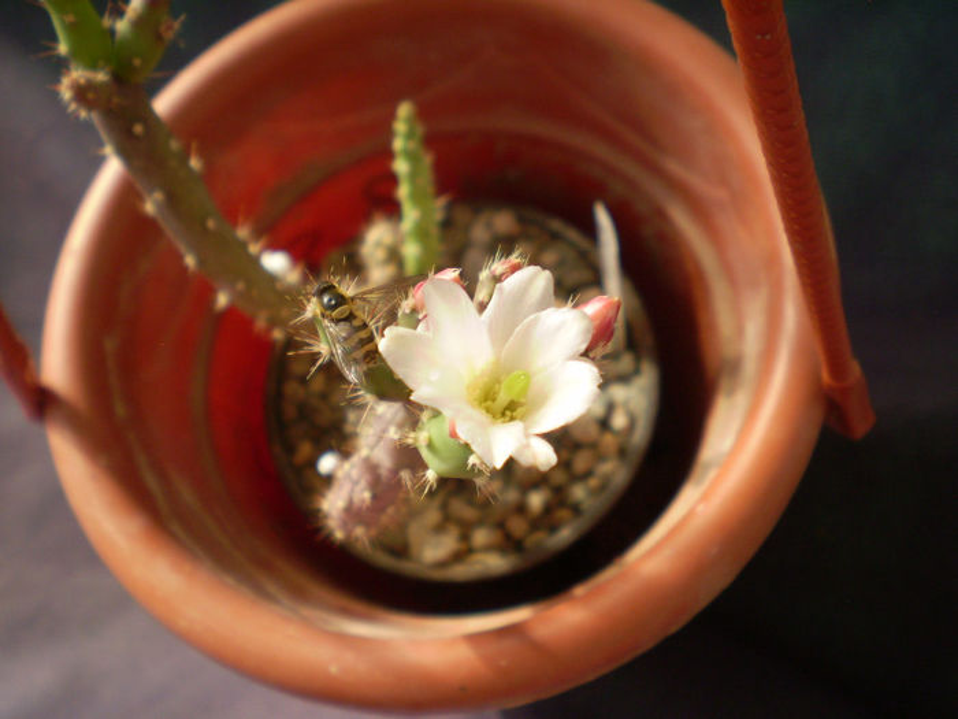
<question>Width of the white flower please. Measure in cm. Leave out the unit.</question>
<answer>1.9</answer>
<question>Width of the green cactus segment seen at (188, 204) please. Measure in cm. Leave out the unit.</question>
<answer>0.7</answer>
<question>Width of the cactus seen at (415, 193) please. Measure in cm. Leave out the unit.</question>
<answer>0.5</answer>
